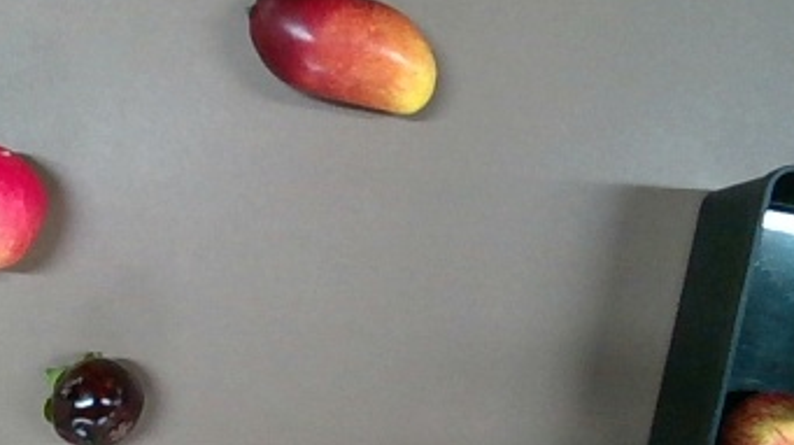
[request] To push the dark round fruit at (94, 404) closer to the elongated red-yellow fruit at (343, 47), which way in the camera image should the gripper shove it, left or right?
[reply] right
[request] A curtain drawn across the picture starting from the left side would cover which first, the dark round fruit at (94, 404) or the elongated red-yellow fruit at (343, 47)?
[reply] the dark round fruit
